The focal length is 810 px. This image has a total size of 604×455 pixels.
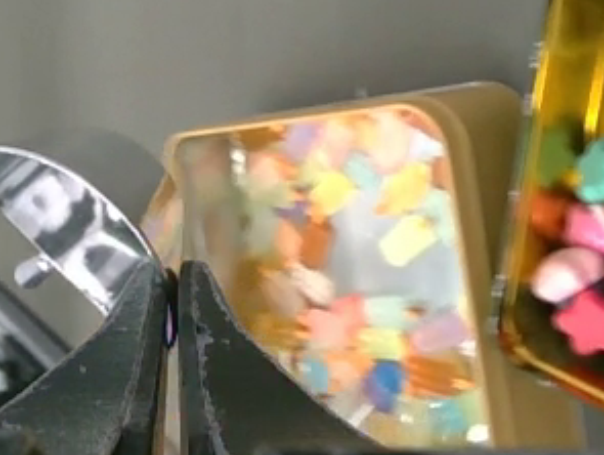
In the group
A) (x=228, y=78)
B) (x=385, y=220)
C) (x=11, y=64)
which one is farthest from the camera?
(x=11, y=64)

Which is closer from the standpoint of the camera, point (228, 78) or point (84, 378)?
point (84, 378)

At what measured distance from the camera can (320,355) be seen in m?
0.442

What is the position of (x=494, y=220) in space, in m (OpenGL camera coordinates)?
(0.069, 0.003, -0.304)

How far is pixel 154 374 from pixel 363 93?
312 millimetres

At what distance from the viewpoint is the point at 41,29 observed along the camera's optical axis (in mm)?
621

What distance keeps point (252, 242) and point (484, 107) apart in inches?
7.30

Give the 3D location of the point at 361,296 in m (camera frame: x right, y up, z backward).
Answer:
(0.029, -0.034, -0.416)

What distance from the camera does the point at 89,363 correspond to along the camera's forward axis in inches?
3.65

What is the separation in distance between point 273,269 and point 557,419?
0.564 ft

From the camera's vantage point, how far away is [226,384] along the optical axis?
8.9 cm

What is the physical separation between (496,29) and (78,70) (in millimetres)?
361

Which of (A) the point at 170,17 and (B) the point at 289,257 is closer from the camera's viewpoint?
(B) the point at 289,257

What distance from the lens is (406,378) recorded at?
401mm

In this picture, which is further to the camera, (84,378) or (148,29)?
(148,29)

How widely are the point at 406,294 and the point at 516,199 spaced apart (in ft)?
0.379

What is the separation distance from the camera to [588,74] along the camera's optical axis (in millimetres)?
287

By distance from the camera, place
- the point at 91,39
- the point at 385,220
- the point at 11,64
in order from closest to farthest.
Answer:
1. the point at 385,220
2. the point at 91,39
3. the point at 11,64

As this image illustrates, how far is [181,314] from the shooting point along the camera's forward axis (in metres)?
0.113

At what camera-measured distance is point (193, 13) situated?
1.544 ft

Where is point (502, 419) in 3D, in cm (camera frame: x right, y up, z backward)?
(7.3, -7.1, -31.7)

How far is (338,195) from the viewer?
409 millimetres

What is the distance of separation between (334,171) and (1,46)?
423mm
